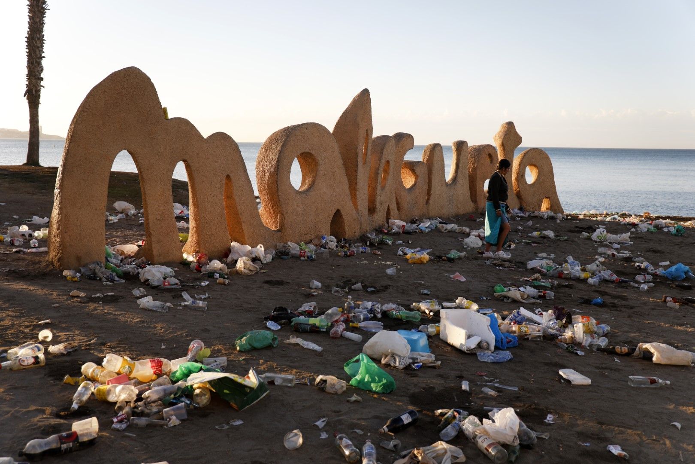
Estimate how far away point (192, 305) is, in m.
5.965
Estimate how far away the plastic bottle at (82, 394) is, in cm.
362.5
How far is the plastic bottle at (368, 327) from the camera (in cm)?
561.3
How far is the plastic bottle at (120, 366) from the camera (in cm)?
402.7
